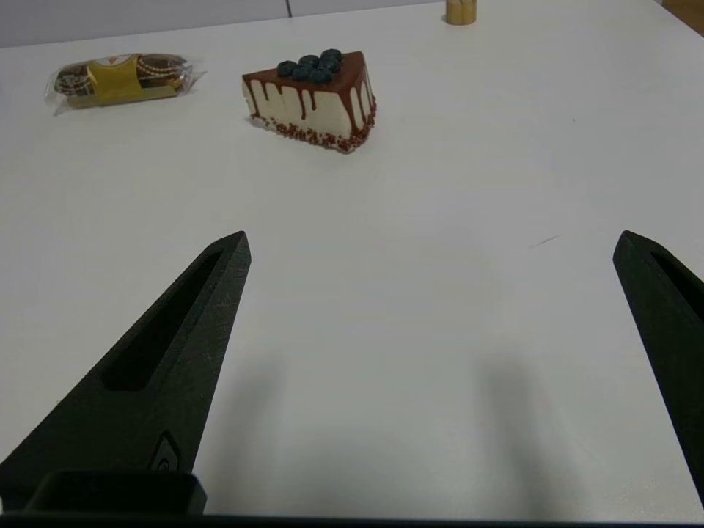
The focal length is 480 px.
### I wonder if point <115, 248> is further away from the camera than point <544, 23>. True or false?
false

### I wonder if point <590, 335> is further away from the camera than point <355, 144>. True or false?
false

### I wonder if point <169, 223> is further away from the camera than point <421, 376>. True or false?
true

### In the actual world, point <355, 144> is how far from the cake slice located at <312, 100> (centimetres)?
4.1 centimeters

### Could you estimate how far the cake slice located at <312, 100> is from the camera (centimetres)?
32.4 centimeters

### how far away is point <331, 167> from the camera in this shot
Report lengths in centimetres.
33.0 centimeters

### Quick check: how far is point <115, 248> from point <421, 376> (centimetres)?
20.4 centimeters

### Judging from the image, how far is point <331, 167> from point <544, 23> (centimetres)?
30.7 centimeters

